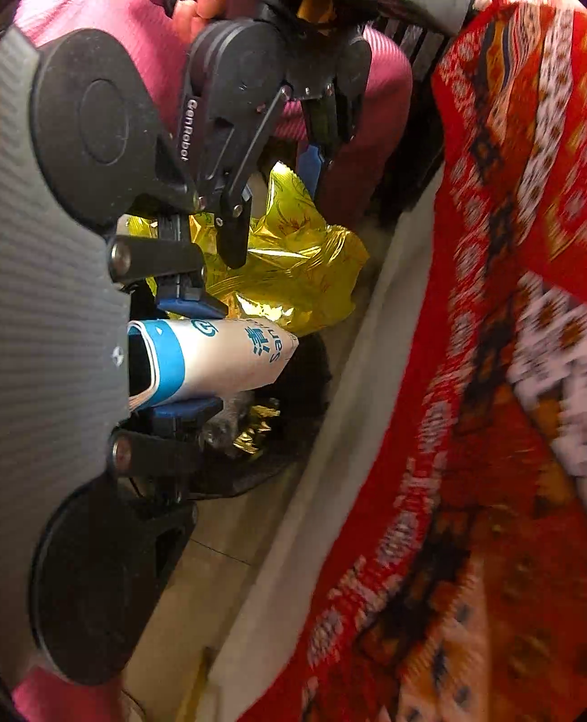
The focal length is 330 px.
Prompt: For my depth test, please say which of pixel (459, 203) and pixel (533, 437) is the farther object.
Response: pixel (459, 203)

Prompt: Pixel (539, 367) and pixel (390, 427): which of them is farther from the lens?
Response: pixel (390, 427)

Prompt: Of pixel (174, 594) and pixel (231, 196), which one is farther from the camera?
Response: pixel (174, 594)

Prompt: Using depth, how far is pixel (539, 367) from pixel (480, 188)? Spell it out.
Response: seven inches

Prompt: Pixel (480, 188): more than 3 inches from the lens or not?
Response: yes

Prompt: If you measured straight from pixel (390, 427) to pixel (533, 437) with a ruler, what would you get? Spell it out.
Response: four inches

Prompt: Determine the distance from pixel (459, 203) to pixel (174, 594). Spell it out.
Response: twenty-six inches

